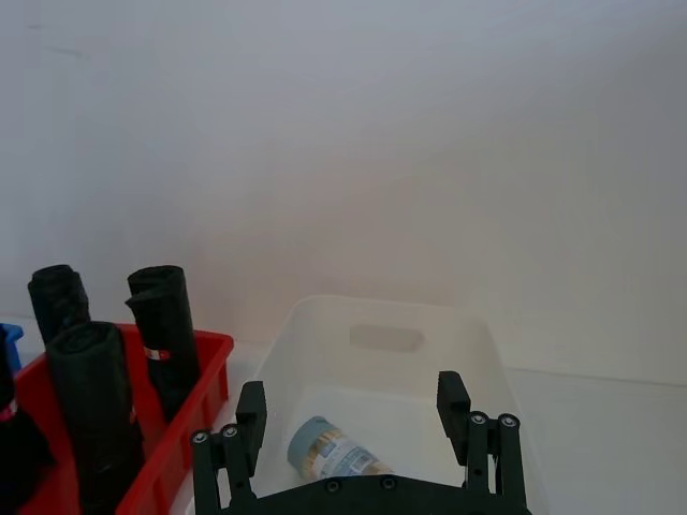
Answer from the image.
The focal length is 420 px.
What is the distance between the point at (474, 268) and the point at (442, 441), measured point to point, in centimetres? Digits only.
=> 19.5
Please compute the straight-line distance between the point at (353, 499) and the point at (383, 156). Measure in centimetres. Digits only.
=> 39.4
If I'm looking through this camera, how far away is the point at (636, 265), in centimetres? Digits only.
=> 46.9
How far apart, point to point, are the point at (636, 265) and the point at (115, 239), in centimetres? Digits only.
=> 62.5
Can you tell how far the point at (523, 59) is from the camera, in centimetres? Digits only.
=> 40.9
